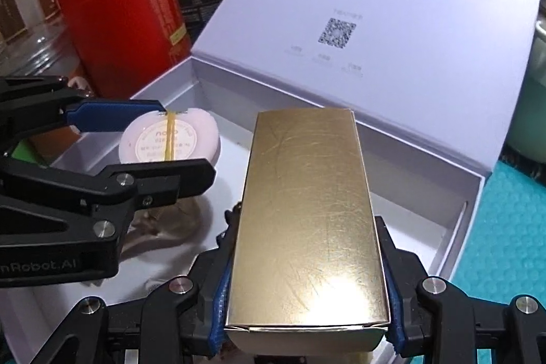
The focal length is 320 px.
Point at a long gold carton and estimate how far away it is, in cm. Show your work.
Position in the image: (308, 226)
Endpoints: (236, 232), (377, 232)
Size in the image = 377 - 236 = 141 px
Actual size: about 4.3 cm
Distance = focal length * actual size / size in the image = 320 * 4.3 / 141 = 9.8 cm
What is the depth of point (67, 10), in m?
0.184
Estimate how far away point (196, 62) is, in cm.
23.1
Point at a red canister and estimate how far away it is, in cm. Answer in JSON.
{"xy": [122, 11], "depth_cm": 19.7}
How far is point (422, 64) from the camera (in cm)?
16.3
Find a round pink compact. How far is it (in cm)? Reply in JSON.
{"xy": [168, 136], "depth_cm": 15.2}
